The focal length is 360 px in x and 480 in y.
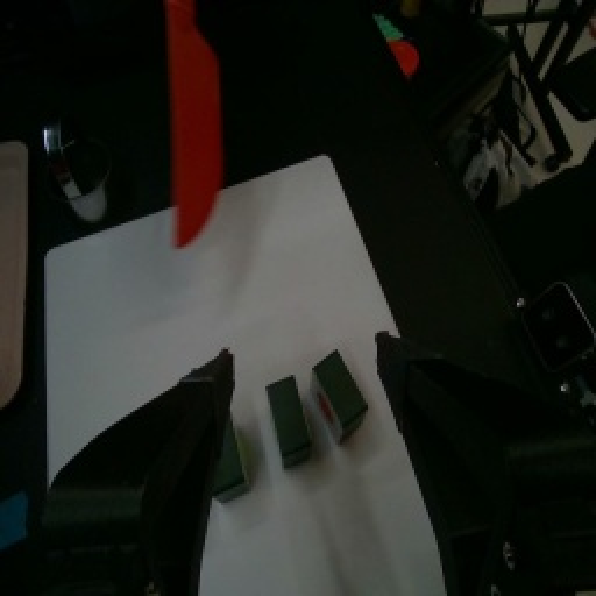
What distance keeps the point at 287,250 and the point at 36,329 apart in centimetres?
21.6

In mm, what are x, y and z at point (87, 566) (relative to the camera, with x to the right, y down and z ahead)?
(-39, 38, 68)

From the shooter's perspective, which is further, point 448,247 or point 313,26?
point 313,26

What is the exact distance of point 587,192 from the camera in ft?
1.810

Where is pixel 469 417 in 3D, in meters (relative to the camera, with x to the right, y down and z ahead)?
(0.041, 0.020, 0.084)

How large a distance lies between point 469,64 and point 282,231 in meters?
0.579

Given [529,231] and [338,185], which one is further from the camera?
[529,231]

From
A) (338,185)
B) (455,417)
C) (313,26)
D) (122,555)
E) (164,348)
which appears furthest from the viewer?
(313,26)

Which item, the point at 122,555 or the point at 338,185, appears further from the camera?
the point at 338,185

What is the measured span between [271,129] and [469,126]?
678 millimetres

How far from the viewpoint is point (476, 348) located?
296 millimetres

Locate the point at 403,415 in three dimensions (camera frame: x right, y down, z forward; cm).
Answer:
(3.9, 3.0, 12.4)

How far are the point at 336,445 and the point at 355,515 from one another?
37 mm

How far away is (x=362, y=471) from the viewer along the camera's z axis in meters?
0.259

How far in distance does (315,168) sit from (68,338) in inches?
9.84

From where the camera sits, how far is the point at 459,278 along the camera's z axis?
1.053 feet

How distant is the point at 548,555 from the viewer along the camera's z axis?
2.57 inches

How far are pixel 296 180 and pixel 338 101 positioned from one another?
4.03 inches

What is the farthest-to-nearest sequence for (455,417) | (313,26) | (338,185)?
(313,26), (338,185), (455,417)

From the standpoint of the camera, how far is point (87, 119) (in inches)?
15.19

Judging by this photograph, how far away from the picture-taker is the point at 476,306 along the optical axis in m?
0.311

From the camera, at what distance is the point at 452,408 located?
9.1 cm

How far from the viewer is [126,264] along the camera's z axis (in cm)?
31.9
